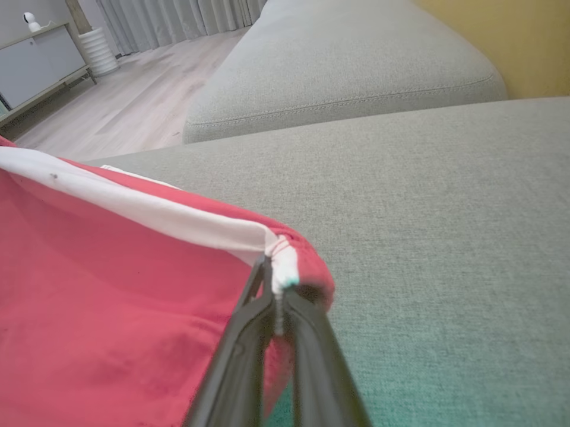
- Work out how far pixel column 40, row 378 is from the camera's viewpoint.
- 13.2 centimetres
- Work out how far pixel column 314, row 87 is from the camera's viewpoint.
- 49.2 centimetres
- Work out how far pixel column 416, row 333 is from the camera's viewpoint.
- 13.3 centimetres
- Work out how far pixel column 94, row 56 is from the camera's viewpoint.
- 272.1 centimetres
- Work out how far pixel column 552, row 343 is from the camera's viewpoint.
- 12.1 centimetres
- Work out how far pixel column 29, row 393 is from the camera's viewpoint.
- 12.6 centimetres
